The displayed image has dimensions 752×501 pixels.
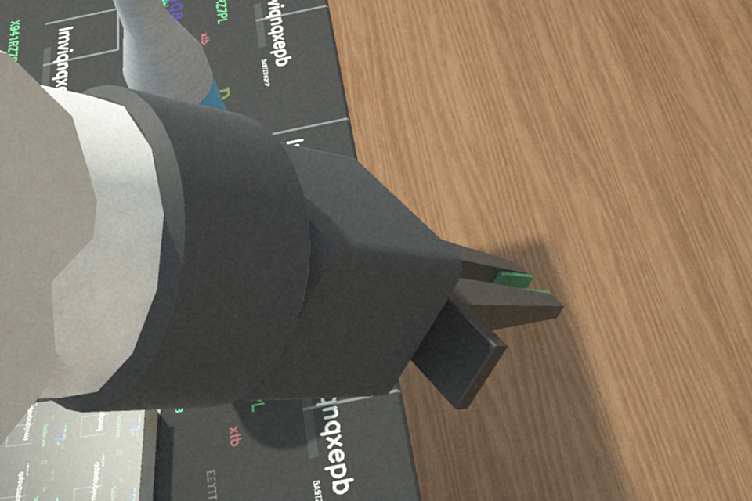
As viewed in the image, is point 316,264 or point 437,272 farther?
point 437,272

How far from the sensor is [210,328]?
0.21 metres

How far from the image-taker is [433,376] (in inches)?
10.92

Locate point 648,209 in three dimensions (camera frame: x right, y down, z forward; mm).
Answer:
(418, -63, 1541)

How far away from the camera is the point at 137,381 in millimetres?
209

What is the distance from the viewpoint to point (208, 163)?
0.695ft

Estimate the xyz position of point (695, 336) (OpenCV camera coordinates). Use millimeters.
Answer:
(448, 120, 1408)

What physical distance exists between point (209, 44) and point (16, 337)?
2.578 ft

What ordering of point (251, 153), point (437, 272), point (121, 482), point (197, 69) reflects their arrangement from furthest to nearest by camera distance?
point (197, 69)
point (121, 482)
point (437, 272)
point (251, 153)

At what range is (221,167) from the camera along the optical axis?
0.21 m

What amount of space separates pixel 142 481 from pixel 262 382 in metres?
0.45

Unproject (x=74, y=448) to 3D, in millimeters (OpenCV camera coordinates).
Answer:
(-202, 132, 674)

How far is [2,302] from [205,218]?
0.150 feet

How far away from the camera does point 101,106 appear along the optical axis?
210 millimetres

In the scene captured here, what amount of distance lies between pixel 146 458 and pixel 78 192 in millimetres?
529

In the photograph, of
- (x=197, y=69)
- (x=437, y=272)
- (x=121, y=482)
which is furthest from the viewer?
(x=197, y=69)

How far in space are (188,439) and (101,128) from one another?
1.741ft

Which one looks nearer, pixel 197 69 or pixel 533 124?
pixel 197 69

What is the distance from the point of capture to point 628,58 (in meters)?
1.73

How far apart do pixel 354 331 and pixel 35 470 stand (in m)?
0.49

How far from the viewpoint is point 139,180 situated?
201mm

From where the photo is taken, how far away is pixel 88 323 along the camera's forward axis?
195 millimetres

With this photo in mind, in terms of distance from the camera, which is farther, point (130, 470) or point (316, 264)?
point (130, 470)
